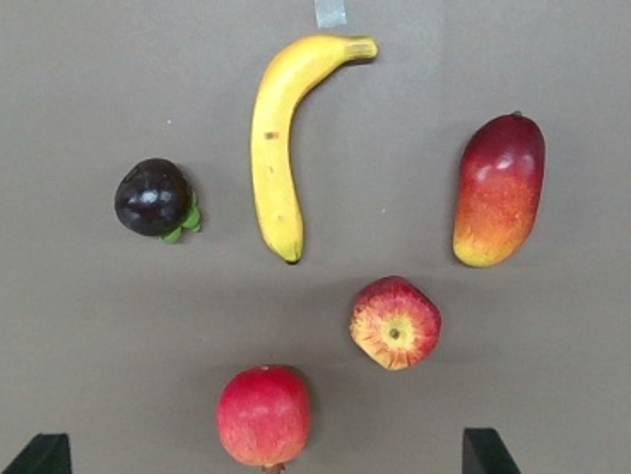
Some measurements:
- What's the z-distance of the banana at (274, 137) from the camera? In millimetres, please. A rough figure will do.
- 514 millimeters
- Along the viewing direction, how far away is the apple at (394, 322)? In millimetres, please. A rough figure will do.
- 508 millimeters
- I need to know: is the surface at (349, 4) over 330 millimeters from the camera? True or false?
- true
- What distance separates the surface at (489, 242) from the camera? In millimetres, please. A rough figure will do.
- 507 millimeters
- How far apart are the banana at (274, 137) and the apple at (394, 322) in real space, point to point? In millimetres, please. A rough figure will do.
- 169 millimeters
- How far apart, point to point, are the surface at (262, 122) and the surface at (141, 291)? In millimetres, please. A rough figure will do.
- 188 millimeters
